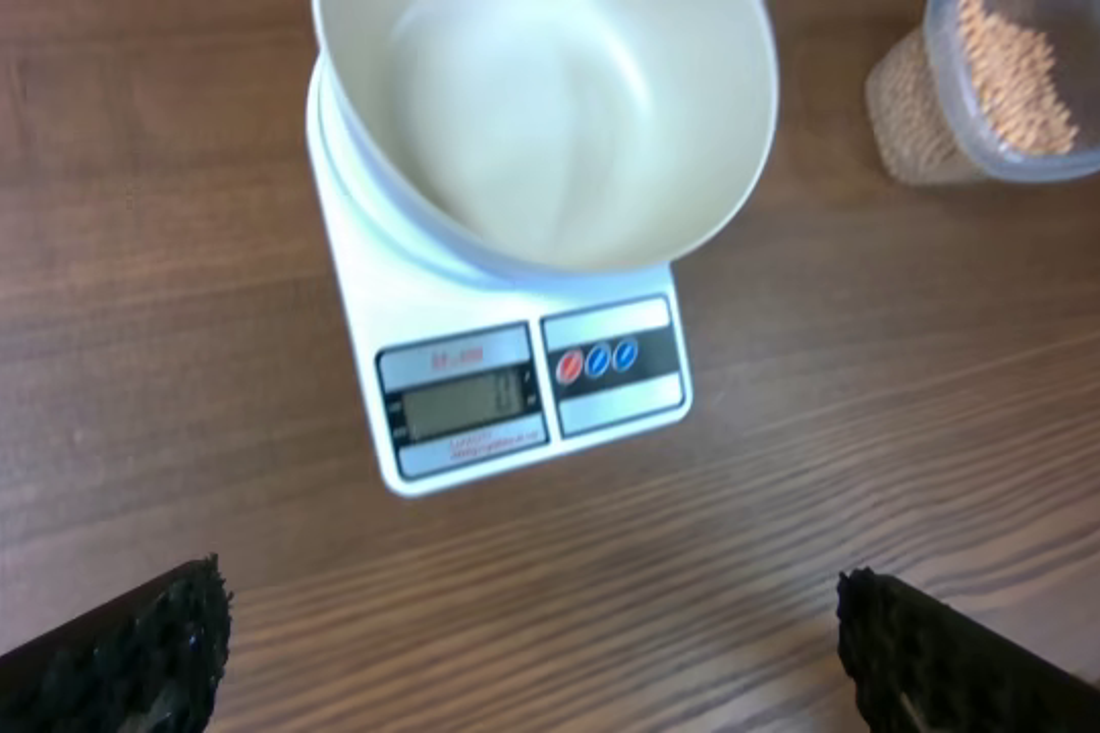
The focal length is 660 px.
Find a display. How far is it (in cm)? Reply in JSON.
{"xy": [469, 404], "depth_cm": 28.1}
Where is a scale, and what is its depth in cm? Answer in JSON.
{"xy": [522, 369], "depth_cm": 28.9}
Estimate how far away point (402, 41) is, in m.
0.26
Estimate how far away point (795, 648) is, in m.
0.34
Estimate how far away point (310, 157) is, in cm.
27.1
